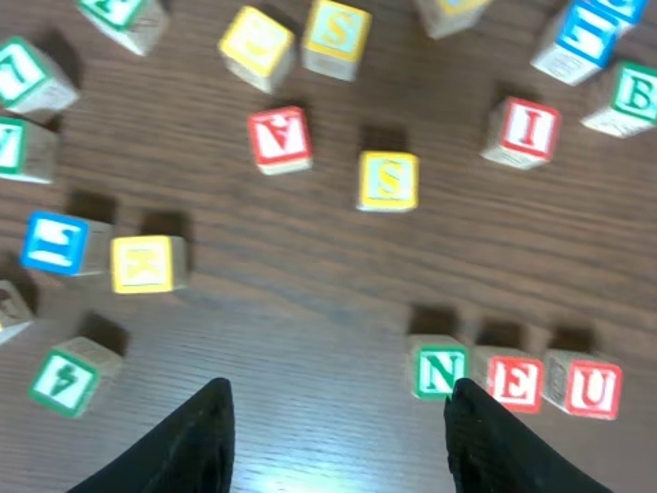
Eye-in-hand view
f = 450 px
> What's the actual width across the blue block @ x=55, y=240 (cm)? Tell me briefly.
3.2 cm
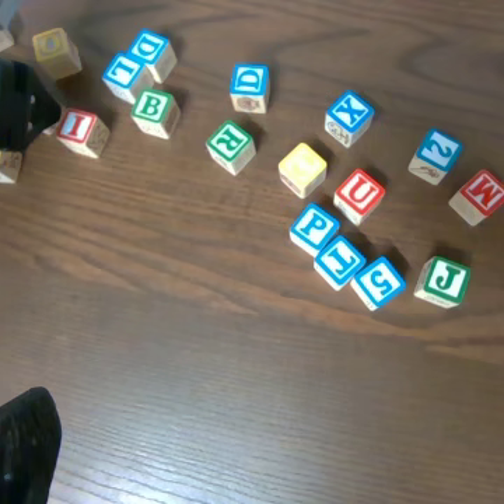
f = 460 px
> What's the actual width across the green cube @ x=443, y=282 (cm)? Tell me briefly.
3.5 cm
